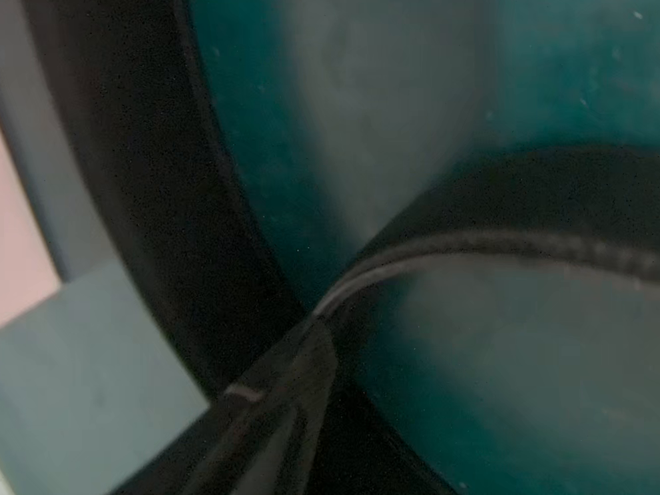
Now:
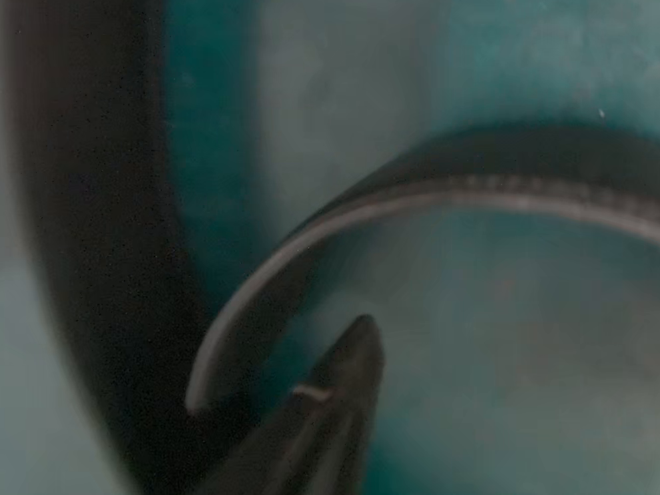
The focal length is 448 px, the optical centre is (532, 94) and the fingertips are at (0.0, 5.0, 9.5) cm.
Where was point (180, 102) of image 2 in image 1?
[215, 74]
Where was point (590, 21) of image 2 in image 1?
out of view
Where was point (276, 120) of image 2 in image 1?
[311, 78]
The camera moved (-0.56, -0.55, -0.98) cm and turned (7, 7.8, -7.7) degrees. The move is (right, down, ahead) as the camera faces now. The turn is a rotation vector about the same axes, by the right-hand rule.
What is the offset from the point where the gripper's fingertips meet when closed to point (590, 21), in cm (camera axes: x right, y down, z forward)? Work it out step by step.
In image 1: out of view, so can't triangulate
Estimated depth ≈ 9.4 cm
Right of the camera = (x - centre x) * depth / focal length = (590 - 532) * 9.4 / 448 = 1.2 cm
Down from the camera = (y - centre y) * depth / focal length = (21 - 94) * 9.4 / 448 = -1.5 cm
Offset = (right, down, depth) - fingertips = (1.2, -1.5, 9.4) - (0.0, 5.0, 9.5) = (1.2, -6.5, -0.1) cm
Between the fingers? no
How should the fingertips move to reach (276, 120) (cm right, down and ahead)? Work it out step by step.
In image 1: (311, 78)
Lens distortion: small
Corrected for the turn = (311, 78) rotated by (-7, -7.8, 7.7) degrees = (230, 97)
Shift in x = 230 - 276 = -46 px
Pixels from centre = 230 - 532 = -302 px
Depth = (focal length * move right - pixels from centre * move ahead) / shift = (448 * (-0.56) - (-302) * (-0.98)) / (-46) = (-250.88 - 295.96) / (-46) = -546.84 / (-46) = 11.9 cm
Right of the camera = (x - centre x) * depth / focal length = (276 - 532) * 11.9 / 448 = -6.8 cm
Down from the camera = (y - centre y) * depth / focal length = (120 - 94) * 11.9 / 448 = 0.7 cm
Offset = (right, down, depth) - fingertips = (-6.8, 0.7, 11.9) - (0.0, 5.0, 9.5) = (-6.8, -4.3, 2.4) cm
Between the fingers? no
